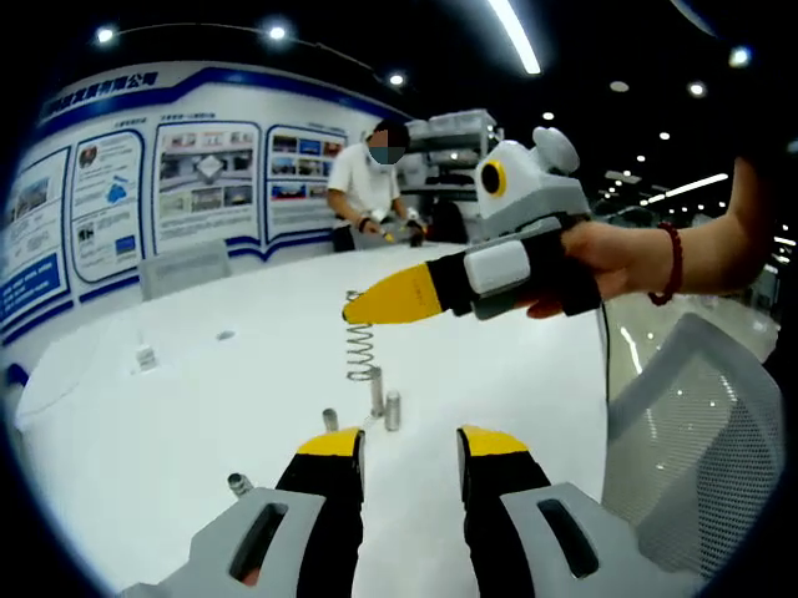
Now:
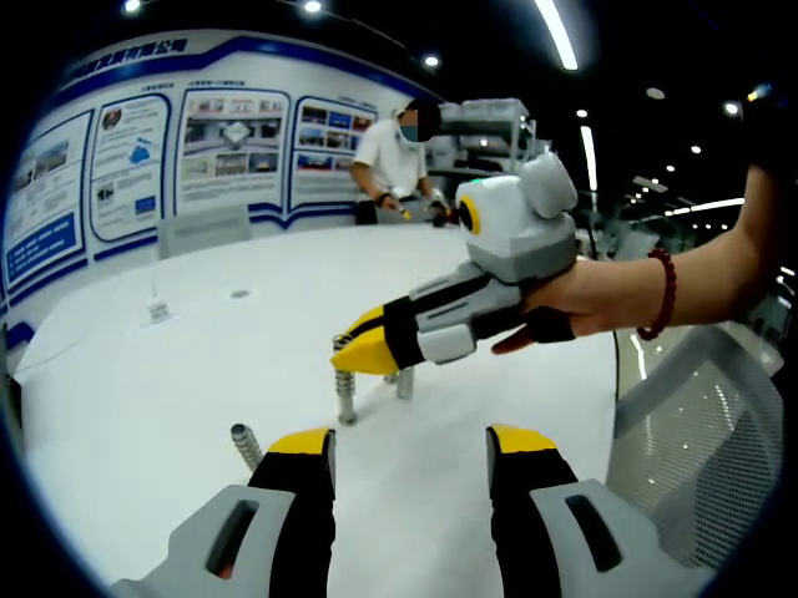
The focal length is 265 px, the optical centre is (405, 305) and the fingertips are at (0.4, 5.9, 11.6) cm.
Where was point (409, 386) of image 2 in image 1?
[397, 417]
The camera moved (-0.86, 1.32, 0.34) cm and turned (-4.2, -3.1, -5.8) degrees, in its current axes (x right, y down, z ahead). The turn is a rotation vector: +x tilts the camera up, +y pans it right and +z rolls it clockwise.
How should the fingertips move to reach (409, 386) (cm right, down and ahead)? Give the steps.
Same point in image 1: (397, 417)
Lens distortion: small
Corrected for the turn = (397, 417) rotated by (4.2, 3.1, 5.8) degrees = (401, 394)
Parallax in x = 401 - 409 = -8 px, too small to triangulate
Depth by eye ≈ 25.8 cm
Right of the camera ≈ 0.4 cm
Down from the camera ≈ 8.2 cm
Offset = (right, down, depth) - fingertips = (0.4, 8.2, 25.8) - (0.4, 5.9, 11.6) = (0.0, 2.3, 14.2) cm
Between the fingers? no
